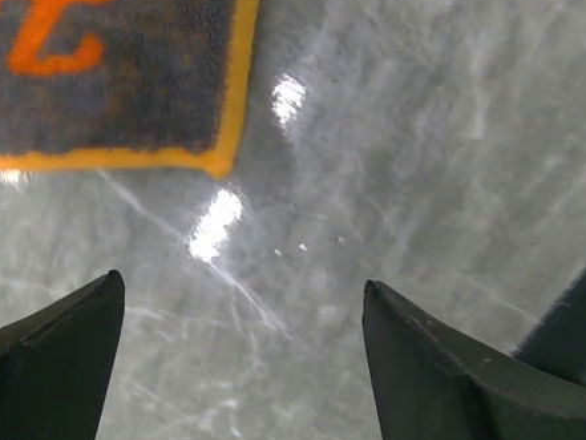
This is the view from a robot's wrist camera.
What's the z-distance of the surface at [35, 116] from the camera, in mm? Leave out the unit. 159
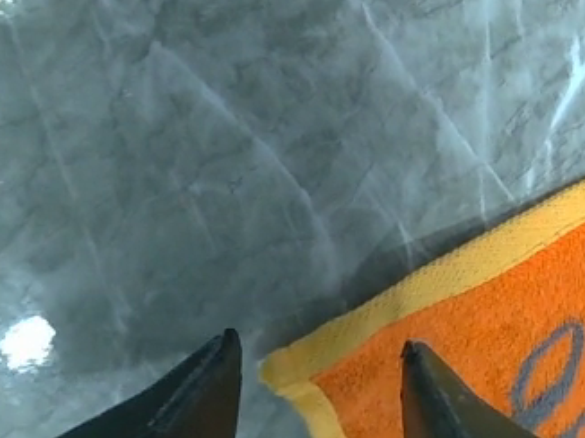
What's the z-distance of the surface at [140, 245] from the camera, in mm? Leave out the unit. 145
